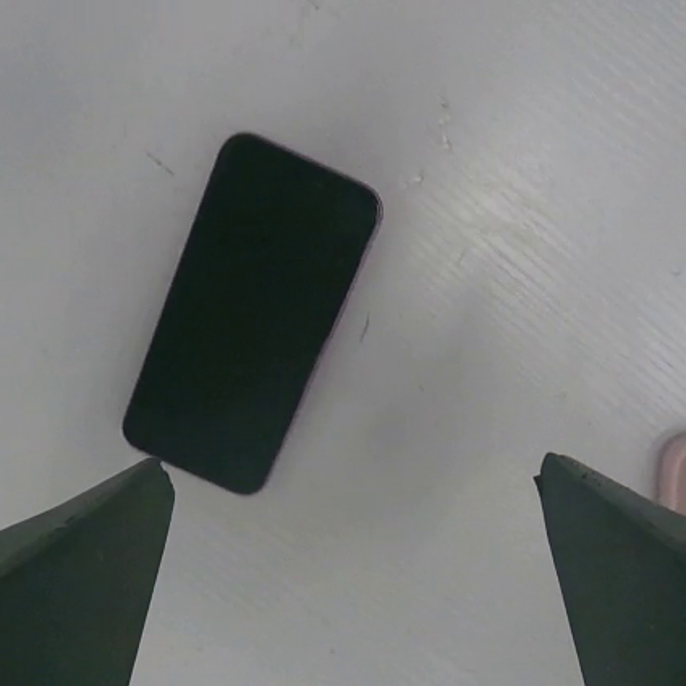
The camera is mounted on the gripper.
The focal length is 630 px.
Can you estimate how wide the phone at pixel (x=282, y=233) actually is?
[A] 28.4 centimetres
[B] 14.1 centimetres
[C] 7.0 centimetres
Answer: C
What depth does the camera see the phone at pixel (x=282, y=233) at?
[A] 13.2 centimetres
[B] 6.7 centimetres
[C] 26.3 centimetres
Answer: C
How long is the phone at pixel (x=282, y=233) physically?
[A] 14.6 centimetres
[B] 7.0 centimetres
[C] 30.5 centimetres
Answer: A
